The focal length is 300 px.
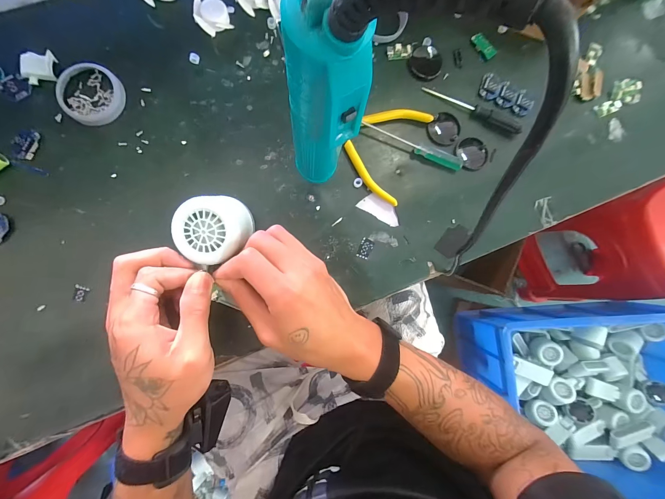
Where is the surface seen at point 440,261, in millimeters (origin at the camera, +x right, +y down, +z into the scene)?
(118, 13, 322)

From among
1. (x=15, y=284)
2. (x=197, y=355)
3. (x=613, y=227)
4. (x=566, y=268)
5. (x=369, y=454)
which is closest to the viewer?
(x=197, y=355)

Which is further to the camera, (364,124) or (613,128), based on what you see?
(613,128)

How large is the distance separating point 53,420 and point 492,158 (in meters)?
0.524

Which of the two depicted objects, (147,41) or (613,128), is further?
(613,128)

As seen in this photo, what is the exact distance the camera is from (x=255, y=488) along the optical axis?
0.412 m

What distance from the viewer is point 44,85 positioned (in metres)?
0.291

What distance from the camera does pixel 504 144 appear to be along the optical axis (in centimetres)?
34.2

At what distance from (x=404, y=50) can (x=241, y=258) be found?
0.962 feet

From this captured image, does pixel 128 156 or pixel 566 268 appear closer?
pixel 128 156

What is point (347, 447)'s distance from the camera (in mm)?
365

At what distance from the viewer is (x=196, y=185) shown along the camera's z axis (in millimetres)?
307

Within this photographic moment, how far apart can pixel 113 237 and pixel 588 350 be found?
3.354 ft

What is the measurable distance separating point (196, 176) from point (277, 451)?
0.395 meters

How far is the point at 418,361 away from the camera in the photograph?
29.2cm

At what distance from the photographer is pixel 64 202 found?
0.293 meters

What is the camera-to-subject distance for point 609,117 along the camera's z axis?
0.355 metres

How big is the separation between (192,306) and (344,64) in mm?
212

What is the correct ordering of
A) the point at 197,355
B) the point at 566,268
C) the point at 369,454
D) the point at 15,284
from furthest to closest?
the point at 566,268 > the point at 369,454 > the point at 15,284 > the point at 197,355

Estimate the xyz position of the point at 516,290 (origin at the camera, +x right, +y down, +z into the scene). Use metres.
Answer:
(0.723, 0.161, 1.165)

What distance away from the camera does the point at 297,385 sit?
0.518 m

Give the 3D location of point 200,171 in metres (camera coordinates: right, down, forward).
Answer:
(-0.138, -0.081, 0.309)

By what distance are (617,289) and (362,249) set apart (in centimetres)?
96.0
